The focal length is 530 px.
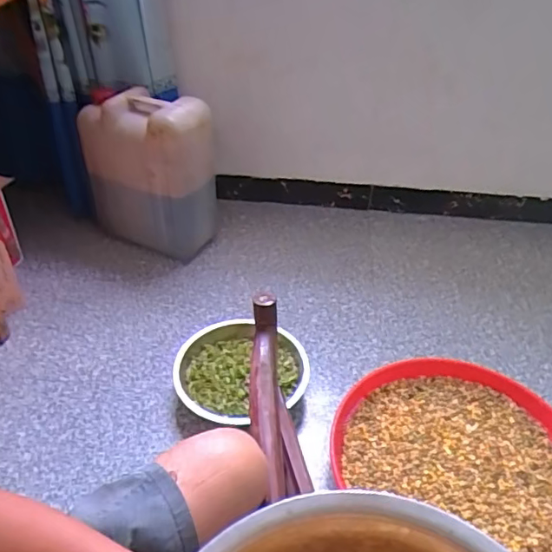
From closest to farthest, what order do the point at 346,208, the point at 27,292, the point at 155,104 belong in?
the point at 155,104
the point at 27,292
the point at 346,208

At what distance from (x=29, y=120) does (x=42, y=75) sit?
13.0 cm

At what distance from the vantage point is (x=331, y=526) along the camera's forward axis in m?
0.455

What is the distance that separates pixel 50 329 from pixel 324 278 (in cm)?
68.8

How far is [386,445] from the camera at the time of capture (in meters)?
1.013

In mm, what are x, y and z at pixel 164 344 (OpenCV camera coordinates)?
(-256, 156, 1208)

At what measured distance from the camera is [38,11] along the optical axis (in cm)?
109.4

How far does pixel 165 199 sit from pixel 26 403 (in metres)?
0.552

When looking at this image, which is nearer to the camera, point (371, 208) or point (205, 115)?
point (205, 115)

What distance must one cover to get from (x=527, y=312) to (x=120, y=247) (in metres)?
1.108

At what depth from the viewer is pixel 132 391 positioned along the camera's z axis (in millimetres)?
1095

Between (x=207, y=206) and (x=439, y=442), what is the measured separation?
76.8cm

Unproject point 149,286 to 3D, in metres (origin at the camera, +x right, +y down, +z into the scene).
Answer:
(-0.319, 0.027, 1.328)

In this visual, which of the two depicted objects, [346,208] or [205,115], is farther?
[346,208]

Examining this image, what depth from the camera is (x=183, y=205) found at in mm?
1302

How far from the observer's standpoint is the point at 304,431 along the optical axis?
3.504ft

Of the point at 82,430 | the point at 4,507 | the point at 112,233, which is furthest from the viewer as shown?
the point at 112,233

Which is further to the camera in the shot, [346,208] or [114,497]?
[346,208]

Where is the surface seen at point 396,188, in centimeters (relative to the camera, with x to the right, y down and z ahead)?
(37.7, -27.4, 164.9)

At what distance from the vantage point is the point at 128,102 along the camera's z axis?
1161mm

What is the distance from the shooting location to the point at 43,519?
37.2 cm

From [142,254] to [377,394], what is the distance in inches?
28.78

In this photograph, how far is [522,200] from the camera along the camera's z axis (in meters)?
1.671
